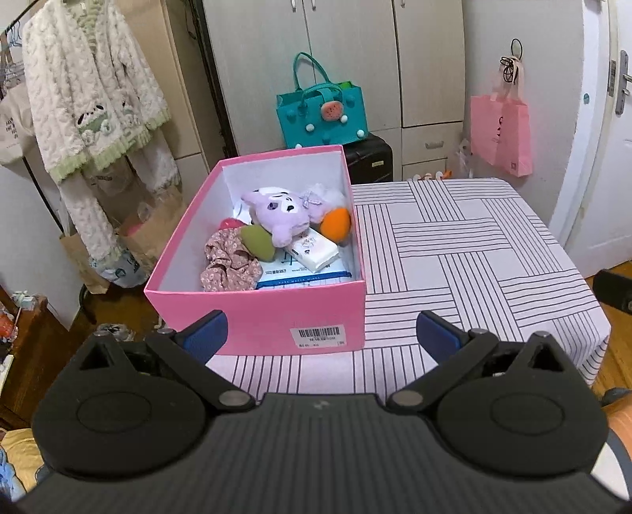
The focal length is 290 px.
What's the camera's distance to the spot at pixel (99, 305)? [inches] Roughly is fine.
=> 49
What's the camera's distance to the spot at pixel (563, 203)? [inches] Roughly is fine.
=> 29
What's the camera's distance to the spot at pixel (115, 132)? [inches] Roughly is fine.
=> 28
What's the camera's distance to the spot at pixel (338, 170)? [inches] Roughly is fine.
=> 18
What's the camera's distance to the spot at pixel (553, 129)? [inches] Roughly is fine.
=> 26
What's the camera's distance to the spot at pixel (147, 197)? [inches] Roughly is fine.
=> 44
